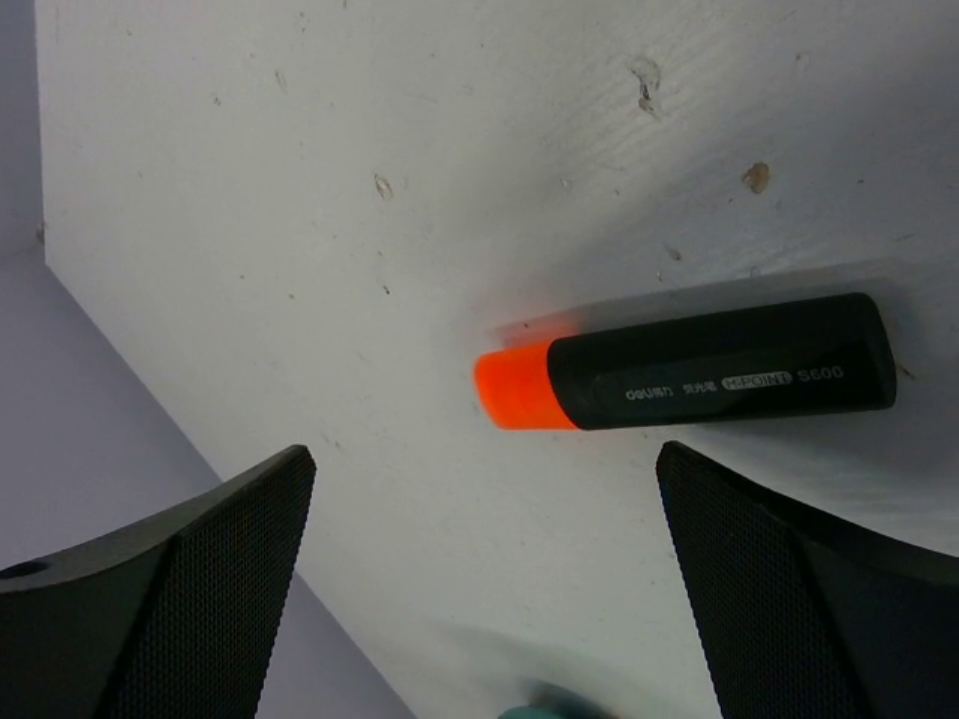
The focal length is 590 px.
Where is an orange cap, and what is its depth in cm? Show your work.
Pixel: (514, 388)
Edges: (509, 349), (532, 428)
Span in pixels = √((532 - 509)² + (428 - 349)²) = 82 px
Physical span ≈ 2.4 cm
Depth = focal length × physical span / span in pixels = 590 × 2.4 / 82 = 17.3 cm
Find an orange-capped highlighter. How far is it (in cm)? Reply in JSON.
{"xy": [811, 355], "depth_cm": 11.0}
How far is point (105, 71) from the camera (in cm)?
24.6
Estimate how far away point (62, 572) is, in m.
0.071
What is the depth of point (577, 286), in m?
0.151
